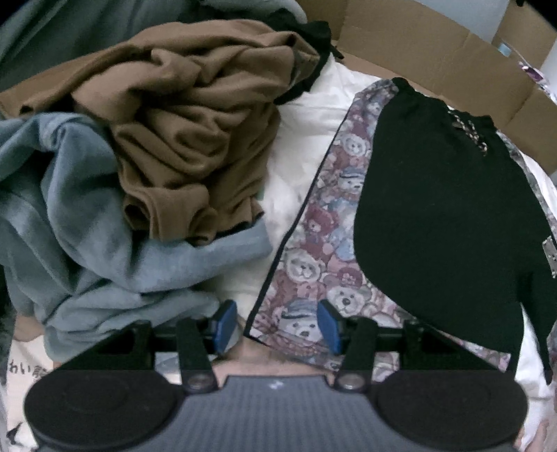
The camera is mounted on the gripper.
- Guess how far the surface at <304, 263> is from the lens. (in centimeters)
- Close to 24.0 cm.
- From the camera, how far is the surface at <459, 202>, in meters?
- That's 0.276 m.
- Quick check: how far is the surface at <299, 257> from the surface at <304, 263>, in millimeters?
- I'd say 7 mm.
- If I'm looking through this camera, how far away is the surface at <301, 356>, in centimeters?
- The surface at <301, 356> sits about 20.1 cm away.
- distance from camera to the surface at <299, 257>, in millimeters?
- Its depth is about 242 mm.
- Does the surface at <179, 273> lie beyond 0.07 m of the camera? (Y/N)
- Y.
